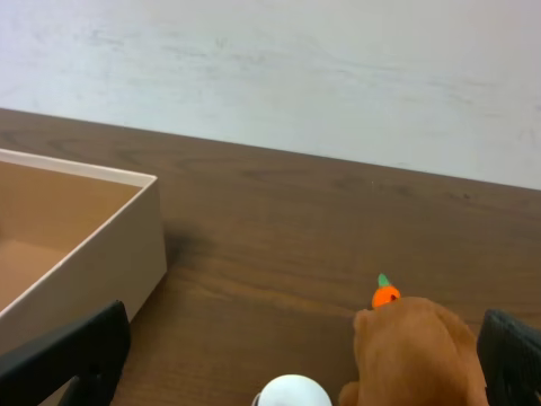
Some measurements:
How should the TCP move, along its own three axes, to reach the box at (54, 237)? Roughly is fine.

Go 23 centimeters to the left, 10 centimeters down and 22 centimeters forward.

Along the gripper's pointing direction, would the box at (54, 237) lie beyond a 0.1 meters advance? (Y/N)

Y

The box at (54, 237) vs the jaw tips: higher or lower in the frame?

In the frame, the box at (54, 237) appears higher than the jaw tips.

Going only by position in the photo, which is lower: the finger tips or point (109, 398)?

Point (109, 398) is lower in the photo.

